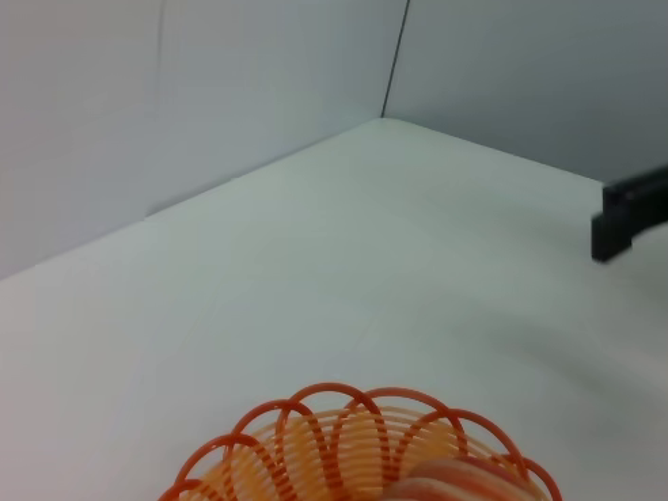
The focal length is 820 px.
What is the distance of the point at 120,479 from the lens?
34.2cm

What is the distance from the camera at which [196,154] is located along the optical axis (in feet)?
1.925

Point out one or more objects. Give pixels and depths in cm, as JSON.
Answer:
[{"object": "basket", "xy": [291, 486], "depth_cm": 33.8}]

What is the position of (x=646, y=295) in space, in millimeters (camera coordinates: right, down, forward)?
(215, 31, 581)

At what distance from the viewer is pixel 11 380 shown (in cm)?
38.5

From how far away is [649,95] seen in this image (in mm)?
773

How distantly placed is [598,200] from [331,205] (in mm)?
253

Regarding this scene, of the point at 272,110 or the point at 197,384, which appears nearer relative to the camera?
the point at 197,384

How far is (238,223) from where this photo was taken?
57.3cm

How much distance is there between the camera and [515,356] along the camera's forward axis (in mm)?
481

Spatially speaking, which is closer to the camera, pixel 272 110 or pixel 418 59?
pixel 272 110

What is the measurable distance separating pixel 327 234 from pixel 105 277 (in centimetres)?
16.6

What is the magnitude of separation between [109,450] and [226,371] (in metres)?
0.080

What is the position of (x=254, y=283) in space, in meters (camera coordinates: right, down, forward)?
(-0.048, 0.020, 0.502)

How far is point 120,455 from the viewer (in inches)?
13.96

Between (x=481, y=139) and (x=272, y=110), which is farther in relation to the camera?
(x=481, y=139)

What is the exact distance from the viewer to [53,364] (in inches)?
15.82

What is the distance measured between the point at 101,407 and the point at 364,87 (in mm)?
494
